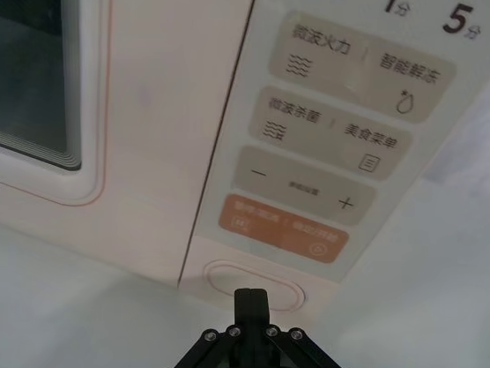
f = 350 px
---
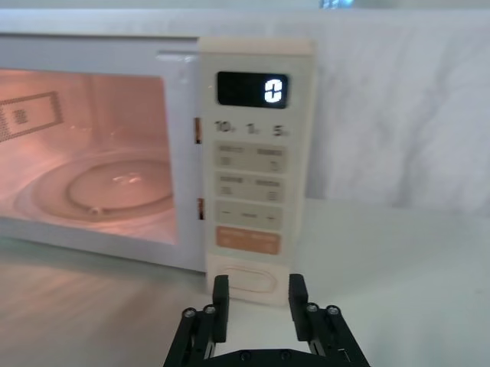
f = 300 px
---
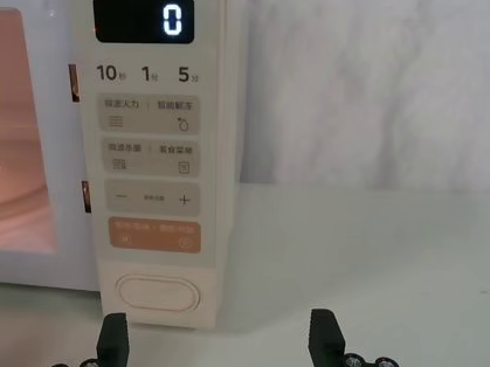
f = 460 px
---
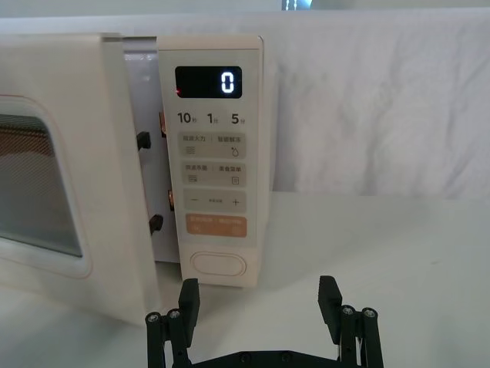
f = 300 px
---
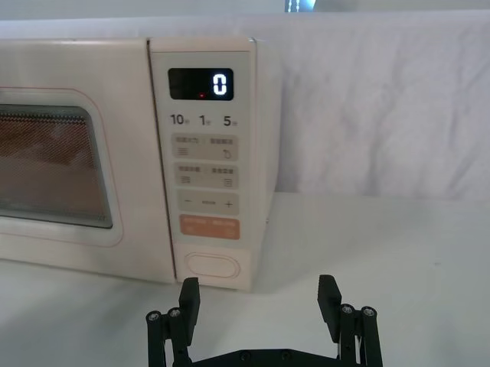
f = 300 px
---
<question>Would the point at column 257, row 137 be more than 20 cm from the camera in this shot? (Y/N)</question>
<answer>Y</answer>
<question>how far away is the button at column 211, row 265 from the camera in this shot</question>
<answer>30.6 cm</answer>
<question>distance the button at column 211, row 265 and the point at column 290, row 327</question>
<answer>9.7 cm</answer>
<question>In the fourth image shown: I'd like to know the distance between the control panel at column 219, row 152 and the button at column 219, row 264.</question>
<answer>11.9 cm</answer>
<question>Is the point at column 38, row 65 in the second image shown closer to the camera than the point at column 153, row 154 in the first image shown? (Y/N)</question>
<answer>N</answer>
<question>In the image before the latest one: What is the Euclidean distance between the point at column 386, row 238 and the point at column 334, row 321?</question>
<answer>32.3 cm</answer>
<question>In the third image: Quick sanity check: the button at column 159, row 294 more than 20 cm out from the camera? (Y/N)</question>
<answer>Y</answer>
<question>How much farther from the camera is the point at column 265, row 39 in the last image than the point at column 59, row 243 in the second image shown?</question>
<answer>18.2 cm</answer>
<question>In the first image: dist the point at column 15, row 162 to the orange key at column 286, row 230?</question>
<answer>14.4 cm</answer>
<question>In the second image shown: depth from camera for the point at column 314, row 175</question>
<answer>61.1 cm</answer>
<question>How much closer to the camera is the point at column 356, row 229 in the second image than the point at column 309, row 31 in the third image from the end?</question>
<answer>12.2 cm</answer>
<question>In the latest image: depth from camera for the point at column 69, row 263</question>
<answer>34.1 cm</answer>
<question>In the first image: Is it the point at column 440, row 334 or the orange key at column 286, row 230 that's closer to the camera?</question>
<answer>The orange key at column 286, row 230</answer>
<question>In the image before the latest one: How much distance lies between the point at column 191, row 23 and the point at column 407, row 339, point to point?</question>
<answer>57.0 cm</answer>
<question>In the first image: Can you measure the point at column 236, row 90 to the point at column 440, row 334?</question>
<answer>24.5 cm</answer>
